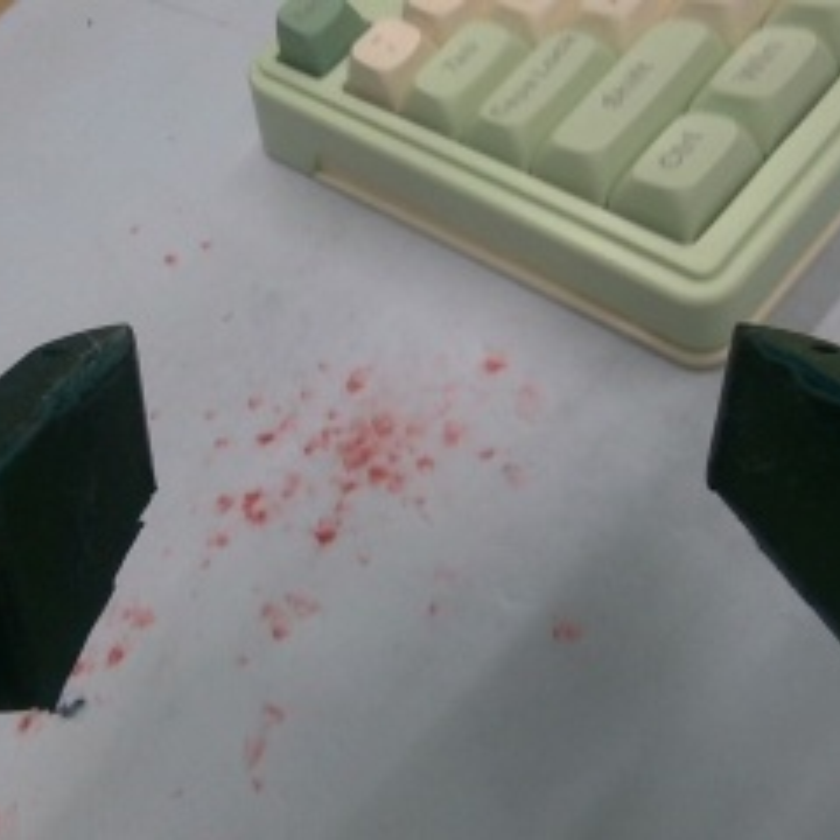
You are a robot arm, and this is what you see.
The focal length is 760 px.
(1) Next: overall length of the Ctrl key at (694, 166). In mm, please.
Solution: 23
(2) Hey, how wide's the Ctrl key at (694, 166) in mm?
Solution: 16
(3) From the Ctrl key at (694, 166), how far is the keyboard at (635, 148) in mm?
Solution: 14
